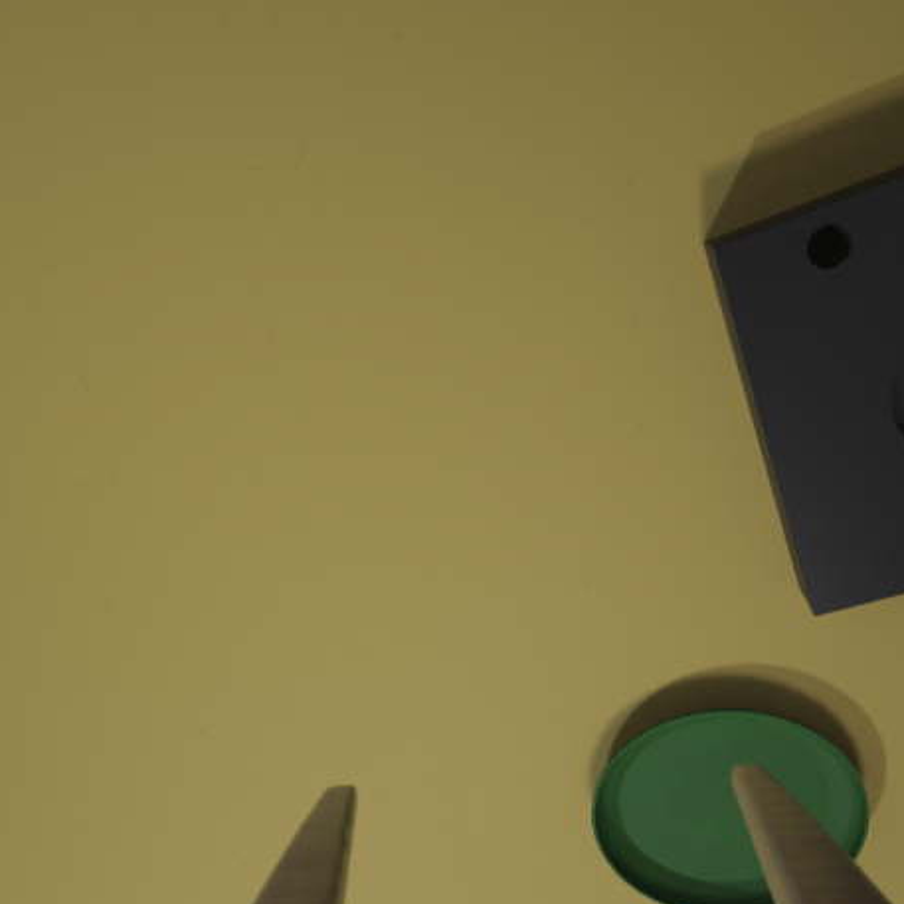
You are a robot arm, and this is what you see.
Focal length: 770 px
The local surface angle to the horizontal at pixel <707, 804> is 0 degrees.
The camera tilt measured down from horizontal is 69 degrees.
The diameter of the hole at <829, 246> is 1.6 centimeters.
